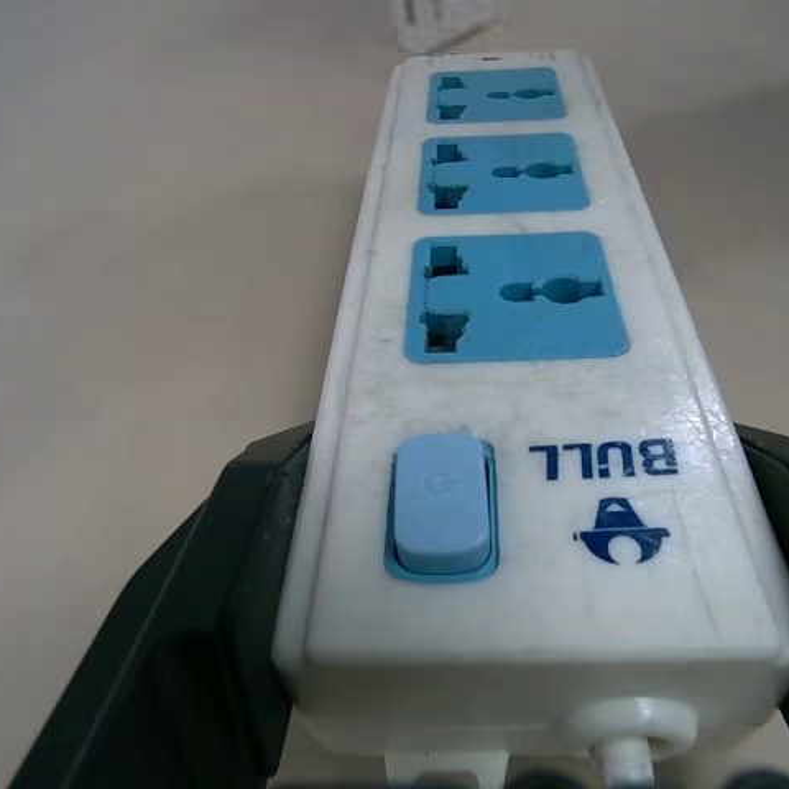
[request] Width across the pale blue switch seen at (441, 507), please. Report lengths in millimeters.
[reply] approximately 10 millimeters
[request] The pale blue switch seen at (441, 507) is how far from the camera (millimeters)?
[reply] approximately 71 millimeters
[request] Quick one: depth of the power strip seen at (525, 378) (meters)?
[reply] approximately 0.088 meters
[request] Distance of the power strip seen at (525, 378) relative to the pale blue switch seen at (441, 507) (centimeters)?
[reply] approximately 2.5 centimeters
